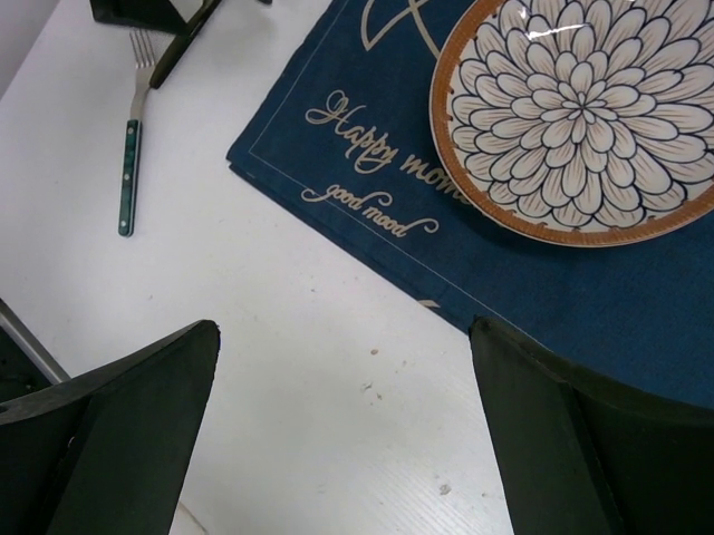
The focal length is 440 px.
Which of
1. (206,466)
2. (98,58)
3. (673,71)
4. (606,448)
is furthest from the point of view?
(98,58)

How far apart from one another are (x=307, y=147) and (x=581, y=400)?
13.05 inches

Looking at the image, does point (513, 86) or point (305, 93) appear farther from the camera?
point (305, 93)

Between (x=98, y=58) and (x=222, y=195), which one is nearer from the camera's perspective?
(x=222, y=195)

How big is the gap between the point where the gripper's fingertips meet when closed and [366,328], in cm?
19.4

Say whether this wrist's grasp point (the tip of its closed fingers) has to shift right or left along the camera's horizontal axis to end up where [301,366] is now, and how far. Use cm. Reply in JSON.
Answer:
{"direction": "left", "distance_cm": 4.1}

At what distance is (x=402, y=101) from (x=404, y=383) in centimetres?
22.0

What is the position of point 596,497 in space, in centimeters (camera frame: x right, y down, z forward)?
(3.9, 3.7, 7.1)

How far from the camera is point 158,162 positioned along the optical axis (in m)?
0.424

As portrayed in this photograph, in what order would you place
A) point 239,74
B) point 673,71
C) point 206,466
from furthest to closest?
point 239,74 > point 206,466 > point 673,71

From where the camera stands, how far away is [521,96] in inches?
12.47

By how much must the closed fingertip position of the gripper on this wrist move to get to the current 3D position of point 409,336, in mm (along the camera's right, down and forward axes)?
(43, 30, 181)

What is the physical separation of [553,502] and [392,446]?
252 millimetres

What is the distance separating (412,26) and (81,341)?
42.0cm

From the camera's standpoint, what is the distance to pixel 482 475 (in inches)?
11.93

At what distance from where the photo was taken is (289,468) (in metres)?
0.346

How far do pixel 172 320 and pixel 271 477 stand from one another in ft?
0.534

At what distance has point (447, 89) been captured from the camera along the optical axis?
313 mm

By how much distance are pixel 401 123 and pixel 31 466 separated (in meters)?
0.331

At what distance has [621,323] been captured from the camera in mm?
286

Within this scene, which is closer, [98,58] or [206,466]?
[206,466]

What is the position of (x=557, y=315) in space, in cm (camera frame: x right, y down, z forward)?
(13.5, 3.1, 29.9)

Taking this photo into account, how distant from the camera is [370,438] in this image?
330 mm

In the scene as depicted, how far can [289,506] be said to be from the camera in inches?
13.50

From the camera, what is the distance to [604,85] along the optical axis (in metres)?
0.301

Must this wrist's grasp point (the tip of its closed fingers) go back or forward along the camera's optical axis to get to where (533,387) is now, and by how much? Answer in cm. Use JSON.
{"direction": "back", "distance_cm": 5.3}

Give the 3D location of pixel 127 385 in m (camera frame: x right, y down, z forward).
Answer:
(-0.048, 0.024, 0.091)
